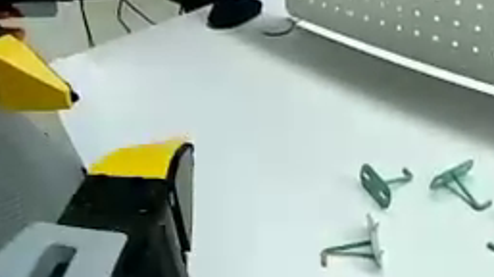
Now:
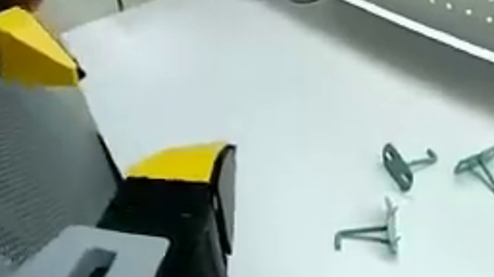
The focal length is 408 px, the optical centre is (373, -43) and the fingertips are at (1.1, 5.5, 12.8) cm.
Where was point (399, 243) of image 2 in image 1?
[383, 257]
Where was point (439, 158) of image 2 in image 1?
[414, 176]
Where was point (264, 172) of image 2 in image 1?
[241, 194]
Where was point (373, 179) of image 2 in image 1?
[353, 198]
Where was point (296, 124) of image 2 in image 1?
[274, 150]
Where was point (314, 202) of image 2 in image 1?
[296, 224]
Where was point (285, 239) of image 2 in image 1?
[272, 260]
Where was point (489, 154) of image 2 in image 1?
[462, 169]
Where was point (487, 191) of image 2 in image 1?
[463, 204]
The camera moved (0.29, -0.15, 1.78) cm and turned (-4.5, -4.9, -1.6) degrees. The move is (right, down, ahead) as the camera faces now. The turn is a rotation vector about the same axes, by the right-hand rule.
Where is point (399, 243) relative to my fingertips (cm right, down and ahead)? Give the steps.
Match in image 1: (383, 257)
Lens distortion: too large to triangulate
Estimated depth: about 22.7 cm
Right of the camera: about 1.7 cm
Down from the camera: about 19.4 cm
Offset = (right, down, depth) - fingertips = (1.7, 19.4, 22.7) - (1.1, 5.5, 12.8) = (0.6, 13.9, 9.9) cm
If I closed now, would that point be between the fingertips? no
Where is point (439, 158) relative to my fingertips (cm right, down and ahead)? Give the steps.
Match in image 1: (414, 176)
Lens distortion: too large to triangulate
Estimated depth: about 30.5 cm
Right of the camera: about 5.4 cm
Down from the camera: about 16.6 cm
Offset = (right, down, depth) - fingertips = (5.4, 16.6, 30.5) - (1.1, 5.5, 12.8) = (4.3, 11.1, 17.7) cm
If I closed now, would that point be between the fingertips? no
